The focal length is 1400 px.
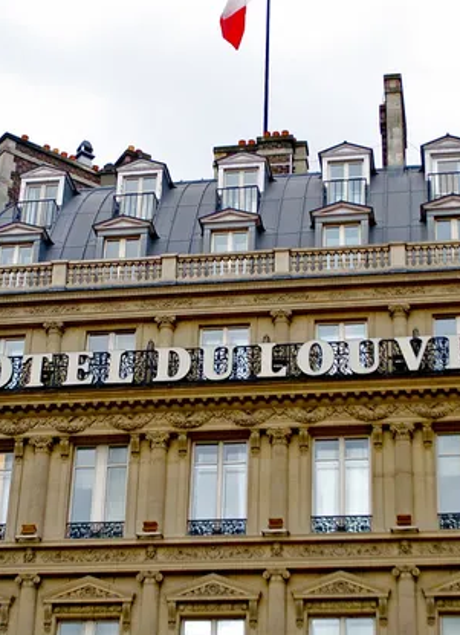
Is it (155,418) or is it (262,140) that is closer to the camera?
(155,418)

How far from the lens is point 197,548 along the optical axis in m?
31.7

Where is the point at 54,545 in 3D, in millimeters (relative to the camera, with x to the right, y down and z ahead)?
(-4064, 5264, 32241)

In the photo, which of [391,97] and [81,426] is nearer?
[81,426]

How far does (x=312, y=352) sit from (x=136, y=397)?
4.34 m

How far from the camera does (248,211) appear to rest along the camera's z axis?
3743 centimetres

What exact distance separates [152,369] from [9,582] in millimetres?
6085

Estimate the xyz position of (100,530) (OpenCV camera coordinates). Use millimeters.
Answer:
(-3033, 4959, 32562)

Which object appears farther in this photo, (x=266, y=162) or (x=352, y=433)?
(x=266, y=162)

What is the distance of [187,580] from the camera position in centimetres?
3146

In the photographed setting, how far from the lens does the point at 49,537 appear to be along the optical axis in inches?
1282

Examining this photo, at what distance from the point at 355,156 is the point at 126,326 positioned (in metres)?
8.30

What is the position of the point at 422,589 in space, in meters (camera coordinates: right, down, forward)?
(4.21, 5.95, 30.49)

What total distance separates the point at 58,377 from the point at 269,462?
5.74 metres

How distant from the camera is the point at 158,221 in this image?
38579 mm

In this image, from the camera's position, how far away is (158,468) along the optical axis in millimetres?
32873

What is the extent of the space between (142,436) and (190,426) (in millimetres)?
1177

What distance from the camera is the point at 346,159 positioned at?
38.7m

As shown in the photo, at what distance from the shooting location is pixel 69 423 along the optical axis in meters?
33.8

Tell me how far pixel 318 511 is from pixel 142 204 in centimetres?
1139

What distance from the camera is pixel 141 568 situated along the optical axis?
31662 mm
